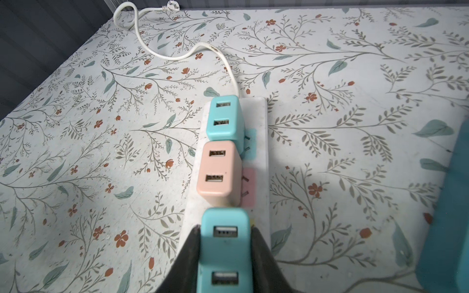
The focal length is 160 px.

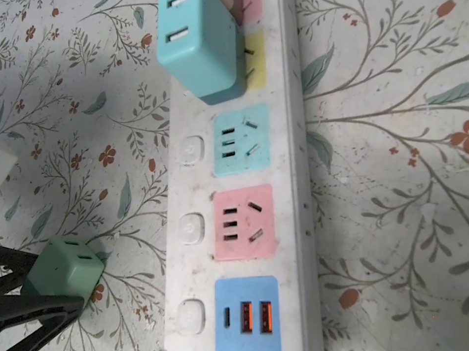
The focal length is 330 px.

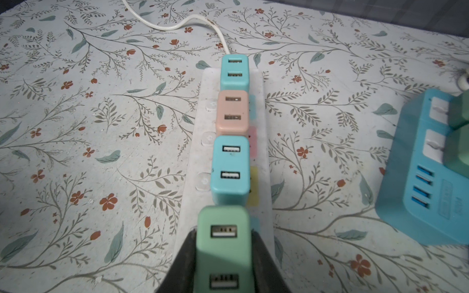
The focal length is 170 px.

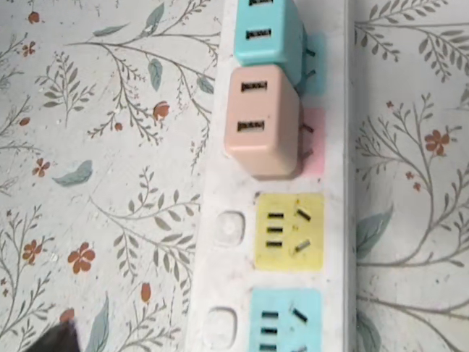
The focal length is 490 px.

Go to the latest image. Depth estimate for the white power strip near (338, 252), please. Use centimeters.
approx. 23.5 centimetres
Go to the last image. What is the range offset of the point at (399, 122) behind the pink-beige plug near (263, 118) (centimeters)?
approx. 5.3 centimetres
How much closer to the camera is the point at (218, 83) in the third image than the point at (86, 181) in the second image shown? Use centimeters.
7.0 centimetres
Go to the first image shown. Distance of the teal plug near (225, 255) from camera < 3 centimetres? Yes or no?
no
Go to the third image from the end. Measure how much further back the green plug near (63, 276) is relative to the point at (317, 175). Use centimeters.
approx. 4.4 centimetres
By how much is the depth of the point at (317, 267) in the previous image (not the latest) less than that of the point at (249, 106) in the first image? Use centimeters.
3.7 centimetres
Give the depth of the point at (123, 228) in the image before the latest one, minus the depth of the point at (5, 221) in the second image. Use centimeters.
-15.4 centimetres
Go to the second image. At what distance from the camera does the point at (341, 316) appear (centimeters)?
approx. 16.2 centimetres
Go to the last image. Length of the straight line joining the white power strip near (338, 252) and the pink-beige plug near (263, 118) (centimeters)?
approx. 7.1 centimetres
